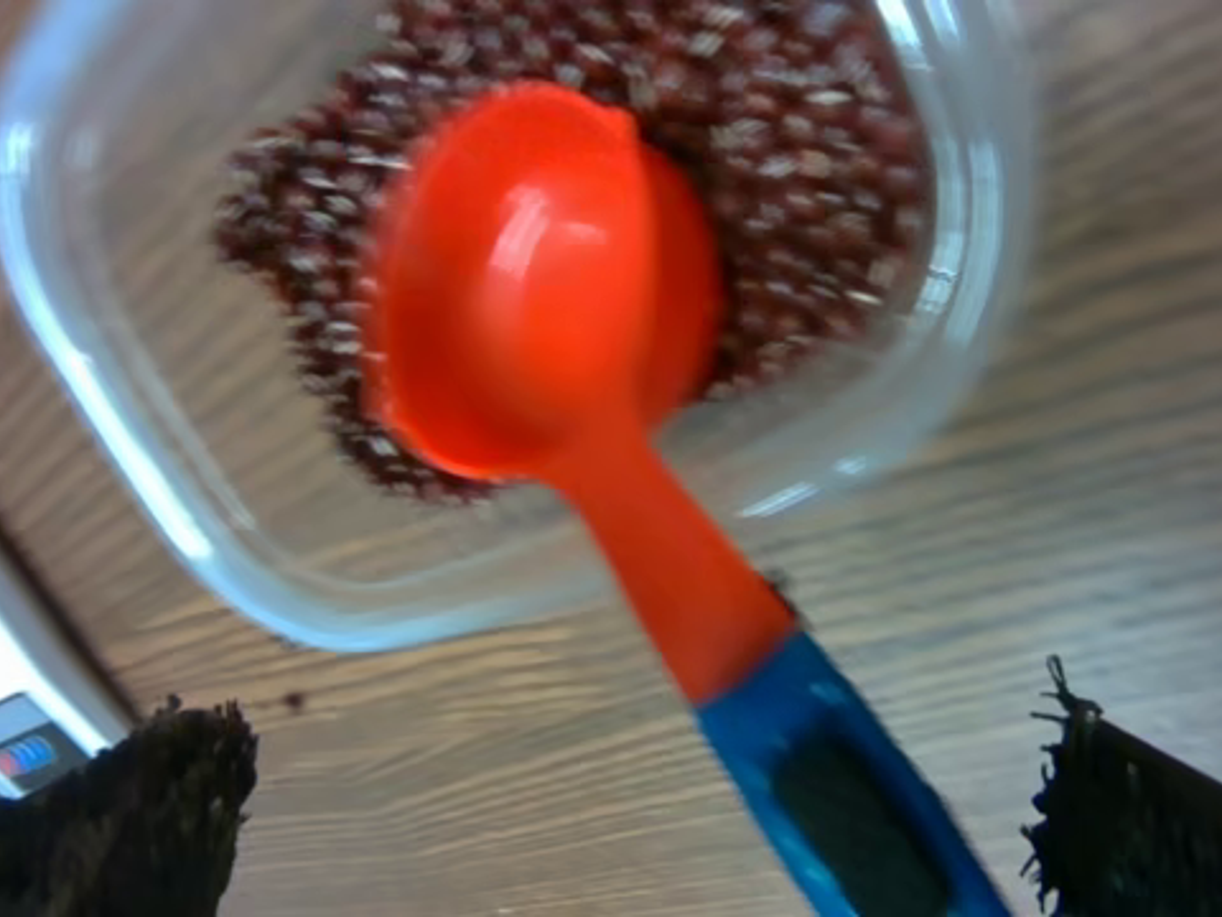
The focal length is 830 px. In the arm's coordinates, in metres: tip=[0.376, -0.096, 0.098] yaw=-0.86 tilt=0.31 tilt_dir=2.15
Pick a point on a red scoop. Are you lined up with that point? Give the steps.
Red scoop: pixel (505, 253)
Where the gripper would land: (688, 680)
Gap right in the picture ≈ -0.047 m
Gap up in the picture ≈ 0.045 m
Picture right, in the arm's axes = (cos(yaw), sin(yaw)) = (cos(-0.86), sin(-0.86)) = (0.652, -0.758)
Picture up, in the arm's axes = (-sin(yaw), cos(yaw)) = (0.758, 0.652)
Move = gap right × picture right + gap up × picture up = -0.047 × (0.652, -0.758) + 0.045 × (0.758, 0.652) = (0.003, 0.065) m
New position = tip + move = (0.376, -0.096) + (0.003, 0.065) = (0.379, -0.031) m
Distance to move = √(0.003² + 0.065²) = 0.065 m
Lined up (within 0.02 m)? 0.065 ≥ 0.02, so no
